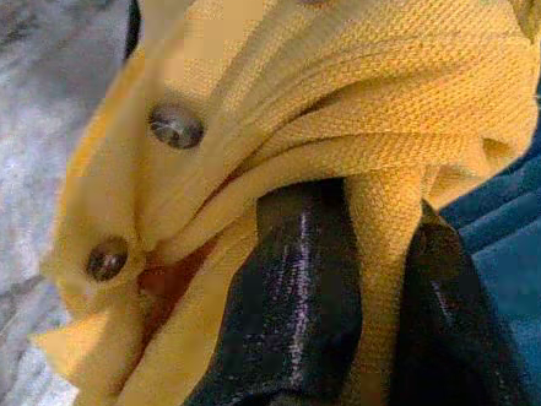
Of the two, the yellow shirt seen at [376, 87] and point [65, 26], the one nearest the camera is the yellow shirt seen at [376, 87].
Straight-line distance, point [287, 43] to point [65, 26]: 107 centimeters.
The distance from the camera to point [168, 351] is 11 centimeters.
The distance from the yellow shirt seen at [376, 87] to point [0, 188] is 84 centimeters.
